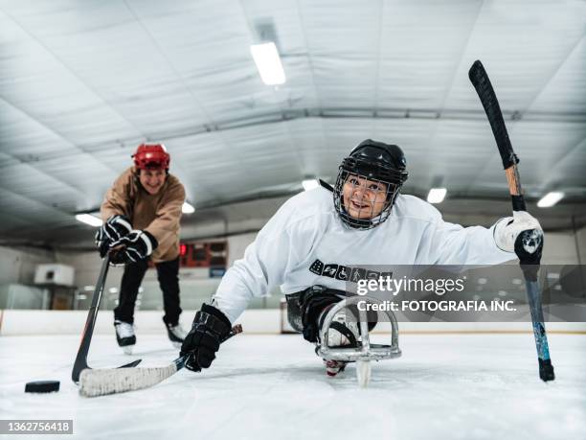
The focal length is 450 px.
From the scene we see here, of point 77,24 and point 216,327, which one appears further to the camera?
point 77,24

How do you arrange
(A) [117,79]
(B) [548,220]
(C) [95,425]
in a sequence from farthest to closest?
(B) [548,220] > (A) [117,79] > (C) [95,425]

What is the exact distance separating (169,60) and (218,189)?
465 cm

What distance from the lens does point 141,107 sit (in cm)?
600

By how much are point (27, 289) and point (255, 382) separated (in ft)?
25.5

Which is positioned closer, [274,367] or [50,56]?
[274,367]

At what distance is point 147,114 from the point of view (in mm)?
6180

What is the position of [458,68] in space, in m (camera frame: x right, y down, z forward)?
(1.88, -1.72, 5.16)

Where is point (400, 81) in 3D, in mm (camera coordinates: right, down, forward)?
(1314, -1694, 5527)

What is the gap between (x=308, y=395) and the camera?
114 cm

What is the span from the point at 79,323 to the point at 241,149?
151 inches

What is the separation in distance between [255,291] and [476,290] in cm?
611

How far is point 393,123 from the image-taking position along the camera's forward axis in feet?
21.9

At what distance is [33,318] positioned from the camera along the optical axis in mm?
6730

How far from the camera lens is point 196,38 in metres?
4.64

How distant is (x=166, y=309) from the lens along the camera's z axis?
287 centimetres

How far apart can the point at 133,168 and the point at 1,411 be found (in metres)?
1.74

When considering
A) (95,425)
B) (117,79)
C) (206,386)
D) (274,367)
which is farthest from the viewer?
(117,79)

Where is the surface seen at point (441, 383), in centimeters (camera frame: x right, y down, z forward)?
(44, 48, 133)

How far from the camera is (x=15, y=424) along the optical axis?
88 centimetres

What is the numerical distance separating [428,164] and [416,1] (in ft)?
14.4

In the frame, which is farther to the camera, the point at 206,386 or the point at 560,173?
the point at 560,173

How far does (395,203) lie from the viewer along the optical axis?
165cm
